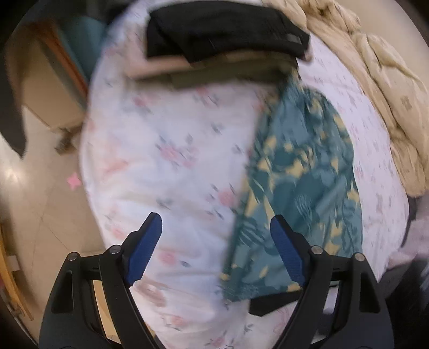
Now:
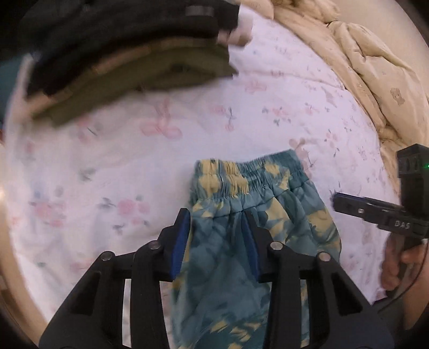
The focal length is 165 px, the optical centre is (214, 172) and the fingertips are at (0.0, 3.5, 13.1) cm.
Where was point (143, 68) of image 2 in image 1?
[254, 65]
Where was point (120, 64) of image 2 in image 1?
[246, 59]
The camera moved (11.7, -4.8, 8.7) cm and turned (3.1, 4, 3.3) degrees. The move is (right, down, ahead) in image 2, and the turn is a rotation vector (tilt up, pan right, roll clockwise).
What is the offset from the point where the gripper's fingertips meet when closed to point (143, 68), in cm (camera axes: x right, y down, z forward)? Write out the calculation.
Same point in image 1: (254, 65)
Lens distortion: too large to triangulate
Depth ≈ 14.5 cm
Right of the camera ≈ -7.9 cm
Down from the camera ≈ -11.6 cm
From the fingertips = (right, down, depth) - fingertips = (-7.9, -11.6, 14.5) - (0.0, 3.5, 13.1) = (-7.9, -15.1, 1.4) cm
If I closed now, would that point be between the fingertips? no
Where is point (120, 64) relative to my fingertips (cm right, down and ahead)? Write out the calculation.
Same point in image 1: (246, 59)
Lens distortion: too large to triangulate
Depth ≈ 12.5 cm
Right of the camera ≈ -9.9 cm
Down from the camera ≈ -11.4 cm
From the fingertips = (right, down, depth) - fingertips = (-9.9, -11.4, 12.5) - (0.0, 3.5, 13.1) = (-9.9, -14.9, -0.6) cm
If I closed now, would that point be between the fingertips? no
